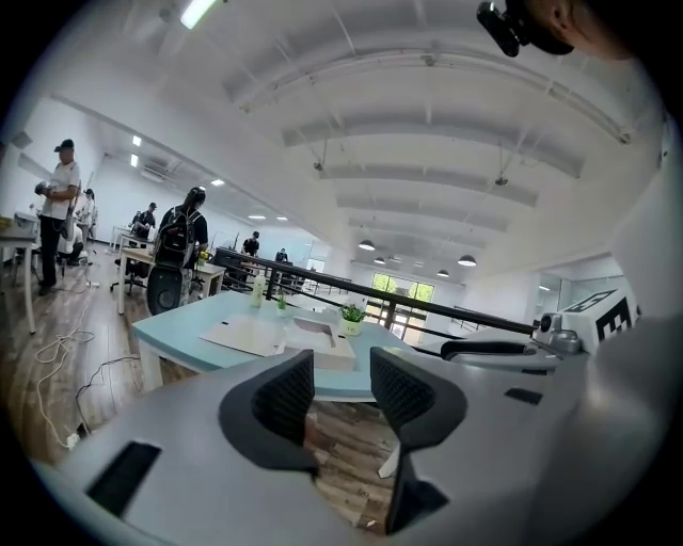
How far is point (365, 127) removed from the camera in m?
2.011

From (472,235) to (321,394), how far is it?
5.631m

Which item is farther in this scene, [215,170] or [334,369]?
[215,170]

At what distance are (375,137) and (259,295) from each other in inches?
118.11

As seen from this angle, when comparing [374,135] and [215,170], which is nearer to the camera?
[215,170]

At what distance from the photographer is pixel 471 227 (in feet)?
12.253

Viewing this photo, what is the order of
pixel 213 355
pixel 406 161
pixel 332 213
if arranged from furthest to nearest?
1. pixel 332 213
2. pixel 406 161
3. pixel 213 355

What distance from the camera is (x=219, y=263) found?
2222mm

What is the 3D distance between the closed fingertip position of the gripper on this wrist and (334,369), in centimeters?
41.8

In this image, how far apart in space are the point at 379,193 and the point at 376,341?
162.38 inches

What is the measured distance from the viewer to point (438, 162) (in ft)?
7.845

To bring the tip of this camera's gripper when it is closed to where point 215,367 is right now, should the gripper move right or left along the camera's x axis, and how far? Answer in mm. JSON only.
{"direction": "left", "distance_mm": 316}

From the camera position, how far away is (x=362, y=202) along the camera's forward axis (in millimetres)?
4524

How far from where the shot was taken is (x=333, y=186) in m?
4.118

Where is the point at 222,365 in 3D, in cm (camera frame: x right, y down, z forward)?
(-29.0, 22.9, 30.9)

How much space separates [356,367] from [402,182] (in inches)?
154.25

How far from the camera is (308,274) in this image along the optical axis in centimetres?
154.2

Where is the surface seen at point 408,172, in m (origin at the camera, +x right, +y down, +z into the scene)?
(1.388, -2.068, 2.897)

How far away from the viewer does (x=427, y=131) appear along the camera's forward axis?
5.559 feet

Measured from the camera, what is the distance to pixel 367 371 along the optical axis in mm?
477

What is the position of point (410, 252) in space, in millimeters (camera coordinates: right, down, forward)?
(2412, -683, 5355)

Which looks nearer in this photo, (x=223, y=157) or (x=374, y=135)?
(x=223, y=157)

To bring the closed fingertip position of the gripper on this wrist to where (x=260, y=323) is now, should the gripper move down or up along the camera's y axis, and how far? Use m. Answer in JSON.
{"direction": "down", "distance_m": 0.171}

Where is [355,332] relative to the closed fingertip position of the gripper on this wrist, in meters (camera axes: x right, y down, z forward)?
(0.068, 0.258, 0.688)

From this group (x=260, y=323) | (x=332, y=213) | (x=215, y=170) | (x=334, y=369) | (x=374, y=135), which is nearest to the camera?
(x=334, y=369)

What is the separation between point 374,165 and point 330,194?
182.7 centimetres

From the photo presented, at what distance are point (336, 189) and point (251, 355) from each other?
183.12 inches
